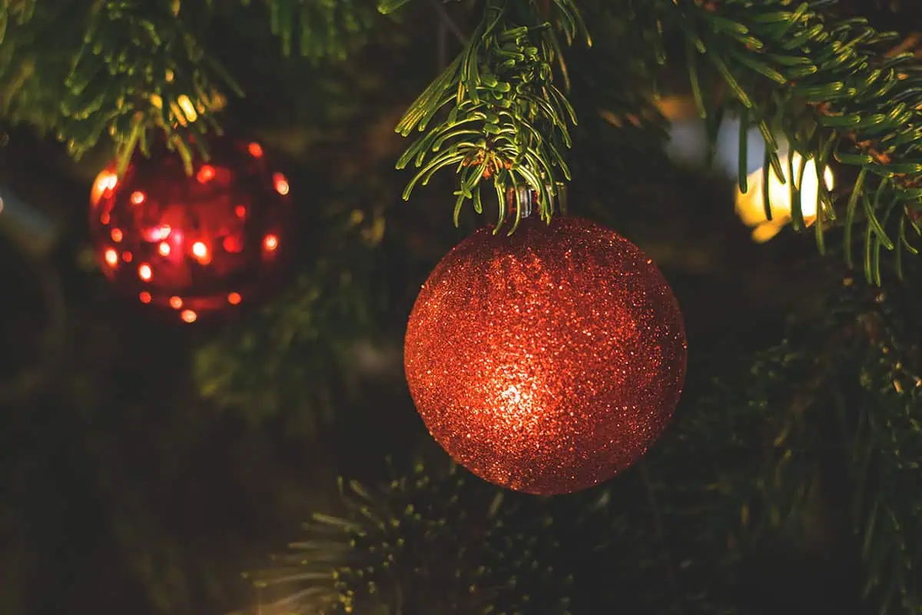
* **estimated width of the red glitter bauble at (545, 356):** 6cm
